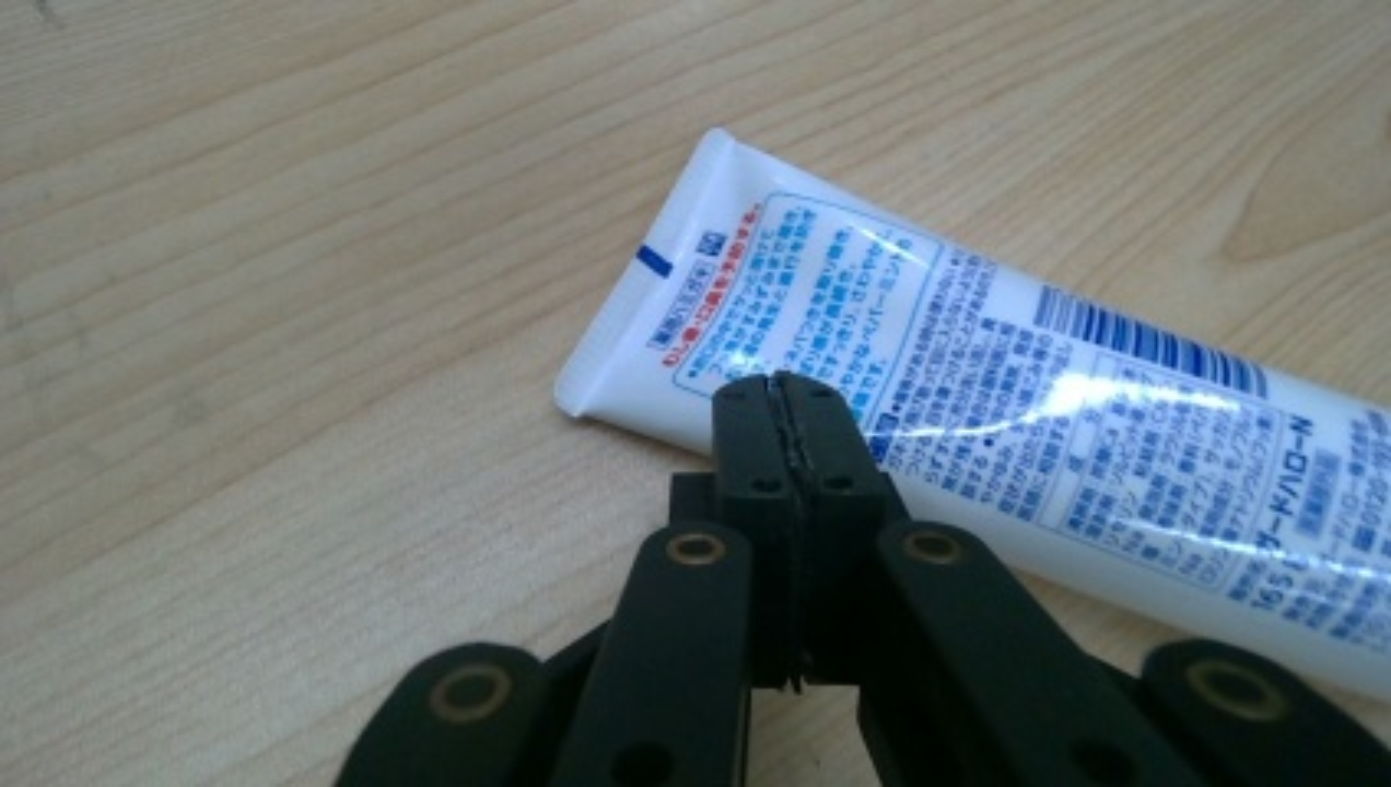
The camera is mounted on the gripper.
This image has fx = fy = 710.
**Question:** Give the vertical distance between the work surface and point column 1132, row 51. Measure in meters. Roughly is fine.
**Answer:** ~0.00 m

